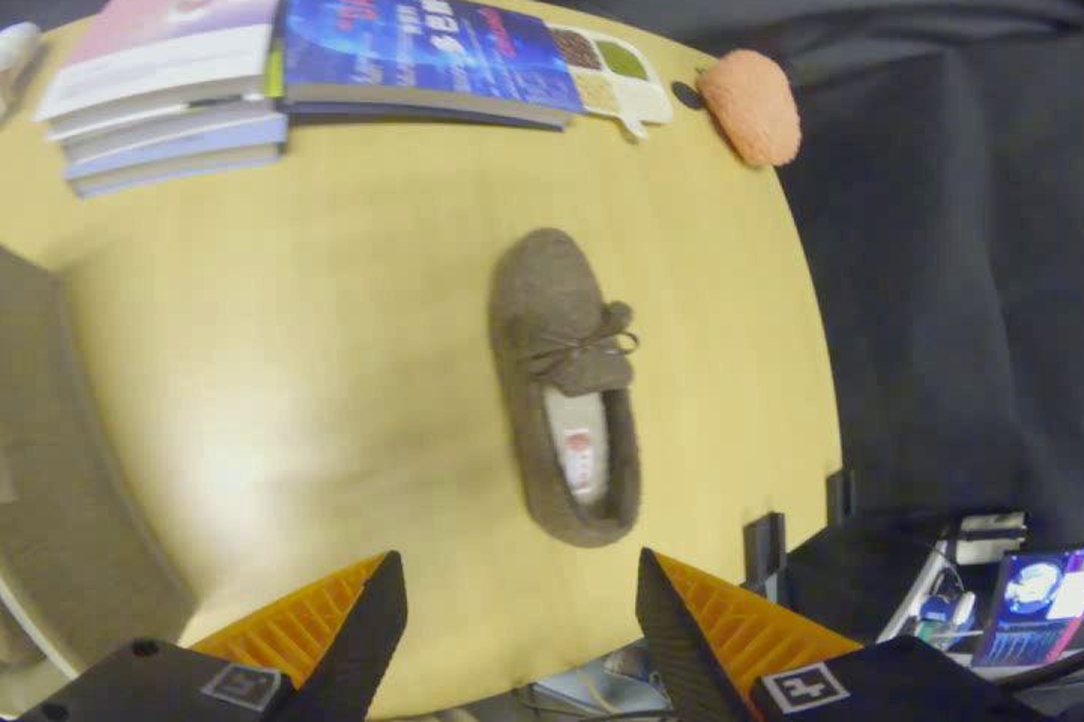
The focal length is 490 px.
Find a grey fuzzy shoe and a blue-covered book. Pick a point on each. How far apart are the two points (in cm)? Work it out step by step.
Grey fuzzy shoe: pixel (559, 333), depth ≈ 29.6 cm
Blue-covered book: pixel (385, 48), depth ≈ 27.6 cm
Difference in the image plane ≈ 28.6 cm
Depth difference = 29.6 - 27.6 = 2.0 cm
Straight-line distance = sqrt(difference in the image plane^2 + depth difference^2) = sqrt(28.6^2 + 2.0^2) = 28.7 cm
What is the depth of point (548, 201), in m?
0.394
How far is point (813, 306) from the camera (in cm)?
57.2
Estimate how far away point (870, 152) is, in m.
0.758
